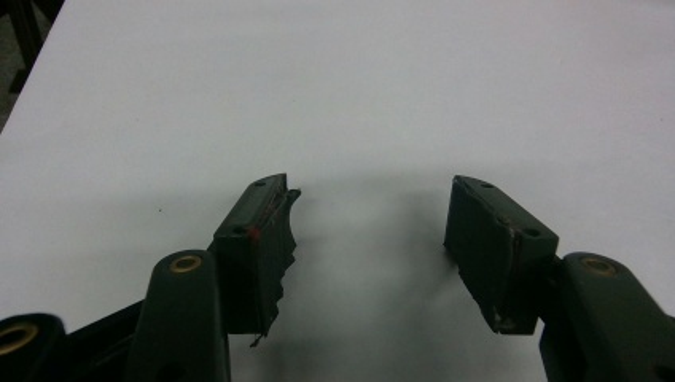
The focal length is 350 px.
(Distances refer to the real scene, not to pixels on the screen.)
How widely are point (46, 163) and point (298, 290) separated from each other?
0.108m

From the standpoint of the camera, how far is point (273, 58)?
0.154 m

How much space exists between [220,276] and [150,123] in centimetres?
9.6

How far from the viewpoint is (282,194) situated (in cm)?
9.2

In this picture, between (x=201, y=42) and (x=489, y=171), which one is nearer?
(x=489, y=171)

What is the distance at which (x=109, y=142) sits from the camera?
0.132 metres

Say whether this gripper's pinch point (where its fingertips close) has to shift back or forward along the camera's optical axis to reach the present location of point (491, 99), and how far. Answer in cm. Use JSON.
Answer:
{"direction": "forward", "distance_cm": 2.7}

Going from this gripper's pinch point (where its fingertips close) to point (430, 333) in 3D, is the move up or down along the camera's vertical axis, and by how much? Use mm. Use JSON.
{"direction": "down", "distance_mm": 28}

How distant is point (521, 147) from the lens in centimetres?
12.8

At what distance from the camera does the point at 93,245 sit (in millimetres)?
100

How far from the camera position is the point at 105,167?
0.418 ft

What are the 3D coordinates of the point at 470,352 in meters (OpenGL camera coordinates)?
(0.032, -0.039, -0.083)

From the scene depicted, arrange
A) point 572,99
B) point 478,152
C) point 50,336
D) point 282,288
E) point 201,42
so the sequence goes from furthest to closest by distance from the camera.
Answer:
point 201,42 > point 572,99 > point 478,152 > point 282,288 > point 50,336

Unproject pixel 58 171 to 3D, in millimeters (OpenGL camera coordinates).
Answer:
(-103, 7, -126)

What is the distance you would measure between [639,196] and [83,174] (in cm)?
19.7

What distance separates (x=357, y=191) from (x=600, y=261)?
73 mm

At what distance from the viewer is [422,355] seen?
3.28 inches

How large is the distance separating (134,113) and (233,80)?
1.65 inches

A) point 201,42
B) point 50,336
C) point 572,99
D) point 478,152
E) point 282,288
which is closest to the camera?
point 50,336

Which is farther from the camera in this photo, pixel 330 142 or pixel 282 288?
pixel 330 142

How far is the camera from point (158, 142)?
13.1 centimetres

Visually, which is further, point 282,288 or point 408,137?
point 408,137

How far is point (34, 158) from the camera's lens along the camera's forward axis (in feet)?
0.423

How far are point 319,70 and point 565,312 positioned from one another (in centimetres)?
12.5

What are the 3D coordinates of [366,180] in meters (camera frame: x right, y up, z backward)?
(0.010, 0.004, -0.123)

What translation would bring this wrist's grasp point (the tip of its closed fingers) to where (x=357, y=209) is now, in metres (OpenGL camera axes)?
(-0.003, 0.001, -0.005)

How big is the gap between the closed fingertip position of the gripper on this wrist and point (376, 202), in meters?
0.008
